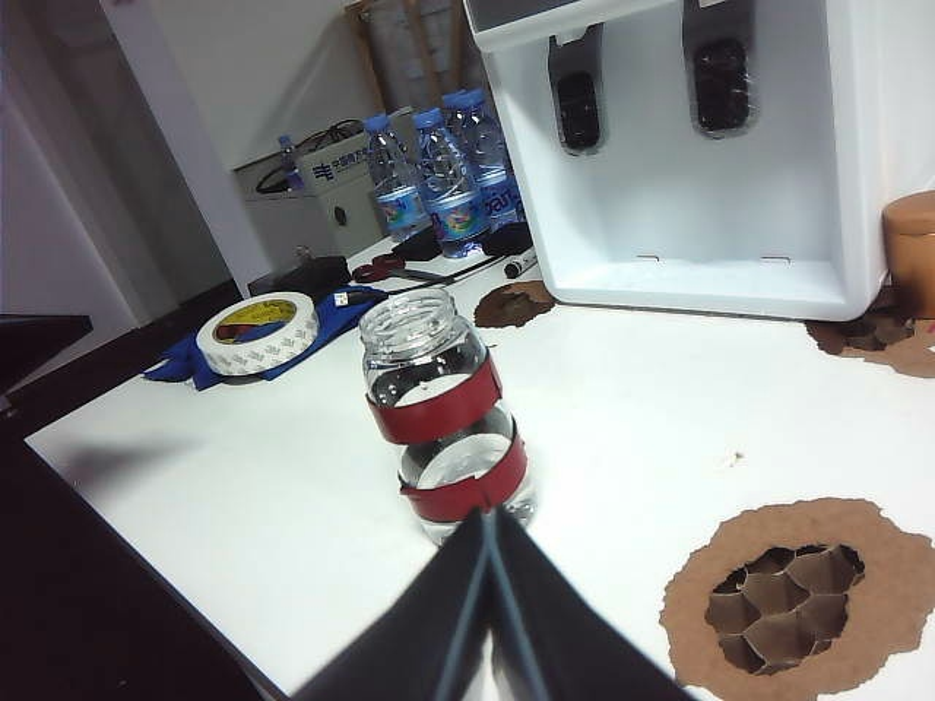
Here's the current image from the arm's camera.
The real-world length of the bottle at x=449, y=189 comes to approximately 0.159 metres.
In this image, the depth of the blue cloth is roughly 0.739 metres.
The span of the bottle at x=449, y=189 from edge to edge is 0.054 metres.
The bottle at x=449, y=189 has a depth from the camera of 0.744 metres.
